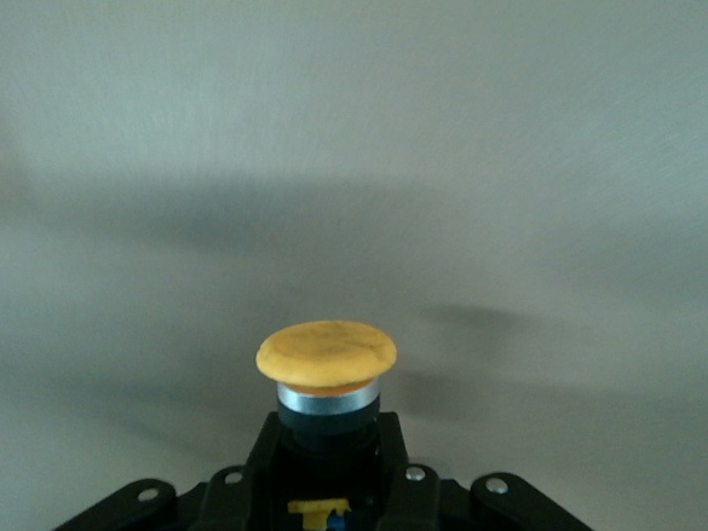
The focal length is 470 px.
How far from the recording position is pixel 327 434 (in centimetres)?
13.0

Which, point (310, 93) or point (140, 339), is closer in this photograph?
point (310, 93)

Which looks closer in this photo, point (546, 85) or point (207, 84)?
point (546, 85)

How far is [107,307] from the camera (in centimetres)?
25.2

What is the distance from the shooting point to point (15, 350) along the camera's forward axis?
0.901 ft

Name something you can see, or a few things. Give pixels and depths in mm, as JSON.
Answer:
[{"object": "button", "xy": [327, 375], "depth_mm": 128}]

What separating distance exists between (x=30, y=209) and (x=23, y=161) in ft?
0.084

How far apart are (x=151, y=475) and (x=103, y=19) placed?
0.787ft

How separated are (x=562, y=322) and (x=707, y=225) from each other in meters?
0.064

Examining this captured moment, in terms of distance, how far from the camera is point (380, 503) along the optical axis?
127mm

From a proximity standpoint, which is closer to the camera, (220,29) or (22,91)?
(220,29)

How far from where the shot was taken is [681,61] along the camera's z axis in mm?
167

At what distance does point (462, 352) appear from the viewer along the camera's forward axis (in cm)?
20.6

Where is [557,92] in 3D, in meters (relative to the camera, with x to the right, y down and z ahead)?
(0.079, -0.067, 0.179)

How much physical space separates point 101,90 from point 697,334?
0.288m

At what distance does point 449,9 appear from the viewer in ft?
0.604

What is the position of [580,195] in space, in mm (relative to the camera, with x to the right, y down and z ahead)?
(90, -28, 183)

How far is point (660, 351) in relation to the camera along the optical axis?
0.185 m
